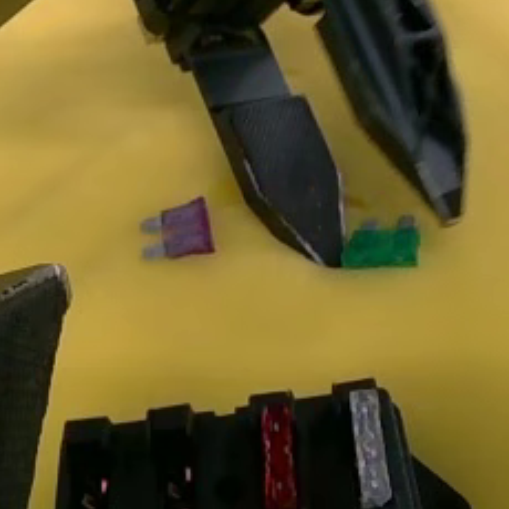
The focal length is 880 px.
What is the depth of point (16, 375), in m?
0.087
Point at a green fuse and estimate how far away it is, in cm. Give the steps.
Pixel: (379, 246)
Edges: (346, 243), (419, 243)
Apparent size = 419 − 346 = 73 px
Actual size ≈ 1.8 cm
Distance from the camera = focal length × actual size ÷ apparent size = 880 × 1.8 ÷ 73 = 21.7 cm
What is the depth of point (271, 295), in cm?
21.3
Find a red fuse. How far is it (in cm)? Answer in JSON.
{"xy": [279, 456], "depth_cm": 14.8}
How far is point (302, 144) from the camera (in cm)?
23.4
